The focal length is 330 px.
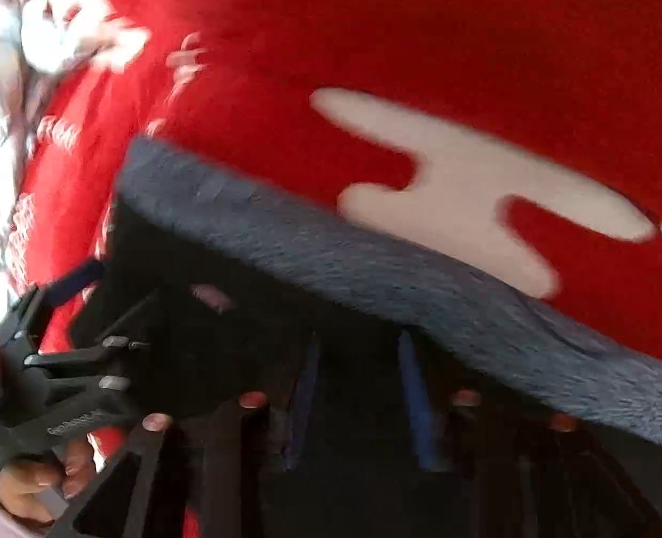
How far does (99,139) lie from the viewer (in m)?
0.36

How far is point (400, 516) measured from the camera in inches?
4.75

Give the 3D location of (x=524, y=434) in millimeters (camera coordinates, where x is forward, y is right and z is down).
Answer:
(62, 45, 41)

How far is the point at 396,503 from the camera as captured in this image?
12.3 centimetres

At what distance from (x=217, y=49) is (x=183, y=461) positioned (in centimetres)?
27.4

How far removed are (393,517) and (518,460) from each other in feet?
0.34

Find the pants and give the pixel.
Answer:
(261, 296)

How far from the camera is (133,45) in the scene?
321 mm

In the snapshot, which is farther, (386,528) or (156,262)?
(156,262)

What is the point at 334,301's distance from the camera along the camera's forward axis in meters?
0.15

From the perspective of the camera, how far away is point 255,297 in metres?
0.17

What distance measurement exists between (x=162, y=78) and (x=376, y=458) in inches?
16.24

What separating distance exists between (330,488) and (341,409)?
0.05 meters

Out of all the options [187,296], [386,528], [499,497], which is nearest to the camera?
[499,497]

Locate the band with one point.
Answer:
[420, 276]

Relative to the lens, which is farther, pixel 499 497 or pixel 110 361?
pixel 110 361

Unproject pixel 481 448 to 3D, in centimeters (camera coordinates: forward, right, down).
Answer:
(6.0, 3.2, 4.1)

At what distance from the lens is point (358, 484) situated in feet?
0.43

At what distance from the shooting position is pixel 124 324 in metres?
0.16
